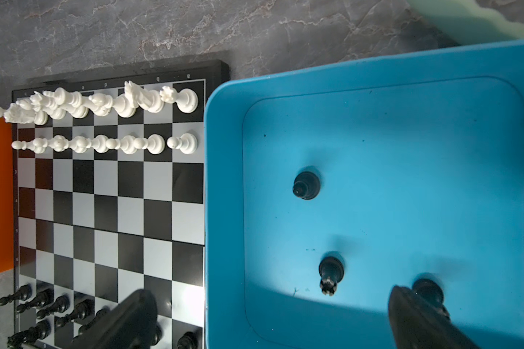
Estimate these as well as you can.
Query: After a vertical flip of this frame, where would the board at (109,218) appear: right or left?
Result: left
Query: In a right-to-left scan of the image, is the blue tray at (457,146) met before or after the midpoint?
Result: before
